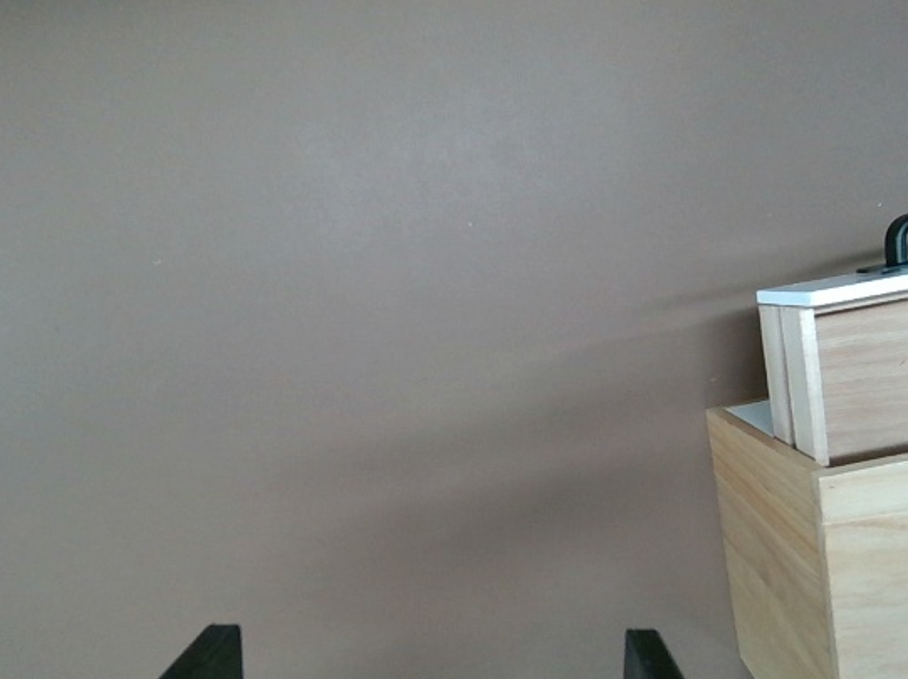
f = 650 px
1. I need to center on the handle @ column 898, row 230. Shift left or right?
The handle @ column 898, row 230? right.
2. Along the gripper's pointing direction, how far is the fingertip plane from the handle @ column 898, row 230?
10.1 inches from the fingertips.
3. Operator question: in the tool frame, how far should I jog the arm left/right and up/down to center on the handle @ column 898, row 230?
Shift 10.9 inches to the right and 5.7 inches up.
